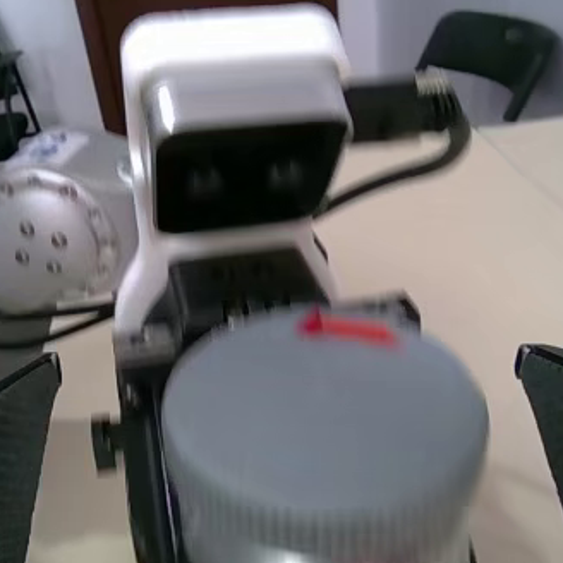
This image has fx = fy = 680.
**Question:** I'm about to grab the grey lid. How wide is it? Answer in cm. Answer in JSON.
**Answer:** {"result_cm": 4.5}

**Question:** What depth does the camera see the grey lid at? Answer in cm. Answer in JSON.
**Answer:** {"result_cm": 8.9}

